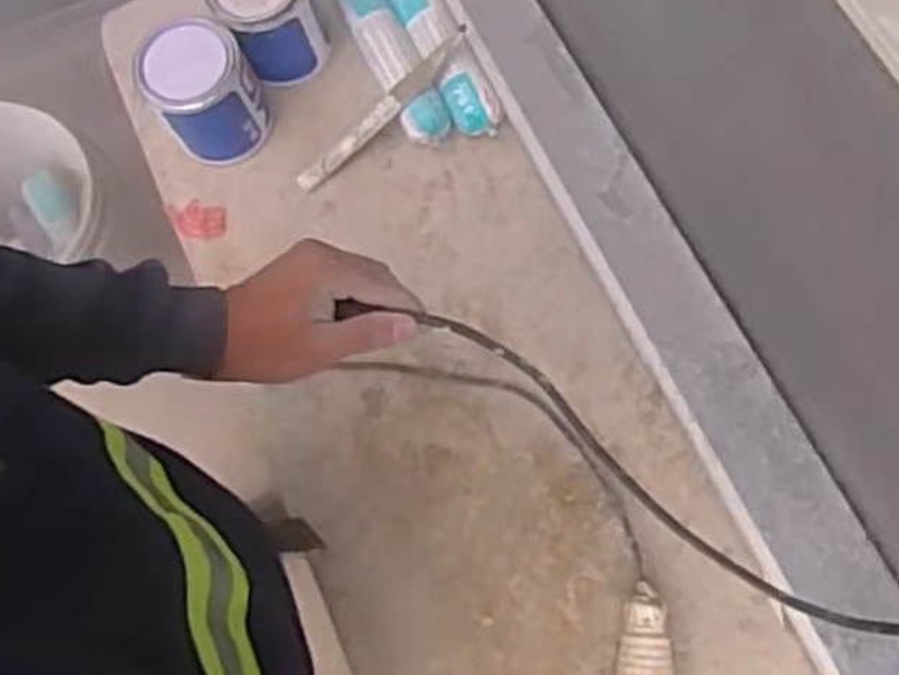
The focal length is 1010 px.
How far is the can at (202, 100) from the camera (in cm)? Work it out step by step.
Edge pixels: (165, 25), (242, 159)
True size ≈ 15.3 cm
Size in pixels = √((242 - 165)² + (159 - 25)²) = 155 px
Depth = focal length × true size / size in pixels = 1010 × 15.3 / 155 = 99.7 cm
